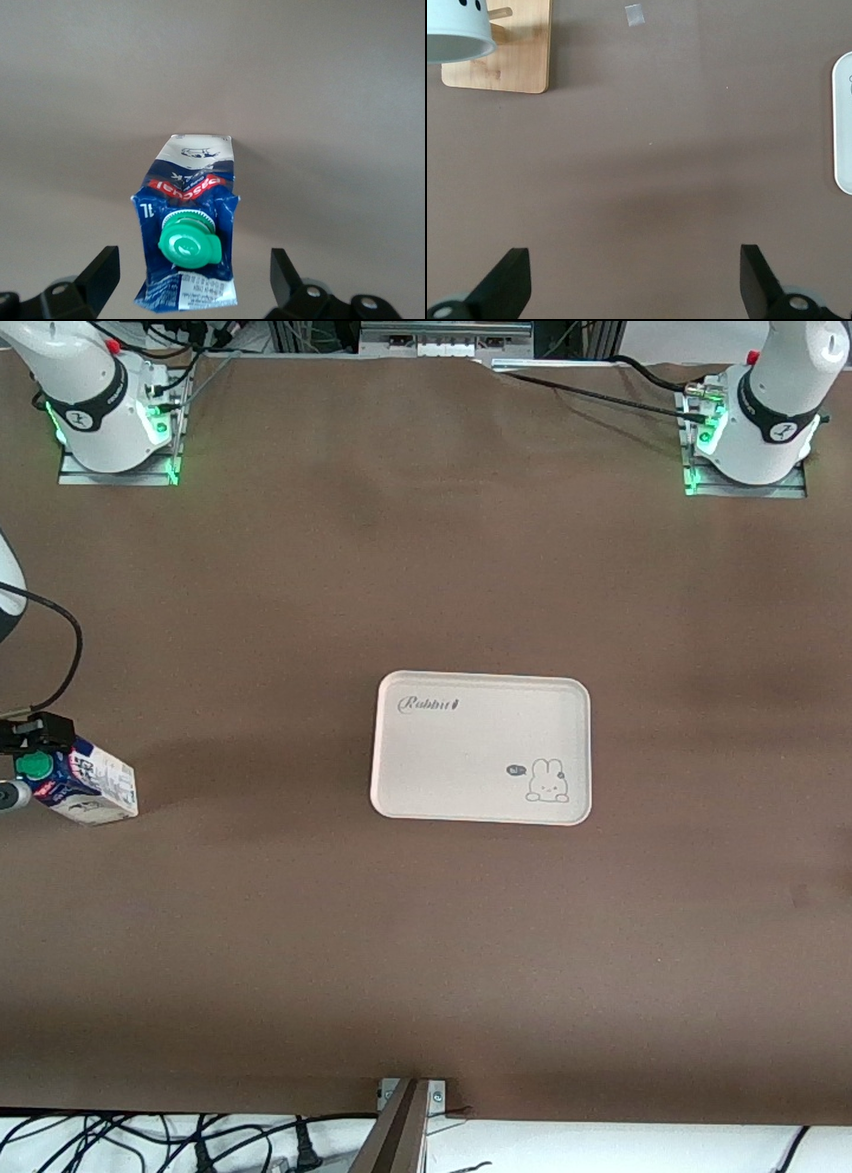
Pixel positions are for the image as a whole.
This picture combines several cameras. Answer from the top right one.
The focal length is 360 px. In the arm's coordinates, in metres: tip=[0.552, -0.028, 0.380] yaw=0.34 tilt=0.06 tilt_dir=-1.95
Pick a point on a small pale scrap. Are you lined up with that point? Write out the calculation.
Small pale scrap: pixel (635, 14)
Where the gripper would land: (663, 127)
Offset right in the image ≈ -0.038 m
Offset up in the image ≈ 0.168 m
Image right, in the arm's axes = (cos(yaw), sin(yaw)) = (cos(0.34), sin(0.34)) = (0.943, 0.333)
Image up, in the arm's axes = (-sin(yaw), cos(yaw)) = (-0.333, 0.943)
Move = offset right · image right + offset up · image up = -0.038 · (0.943, 0.333) + 0.168 · (-0.333, 0.943) = (-0.092, 0.146) m
New position = tip + move = (0.552, -0.028) + (-0.092, 0.146) = (0.460, 0.118) m
Distance to move = √((-0.092)² + 0.146²) = 0.173 m
Lined up (within 0.02 m)? 0.173 ≥ 0.02, so no
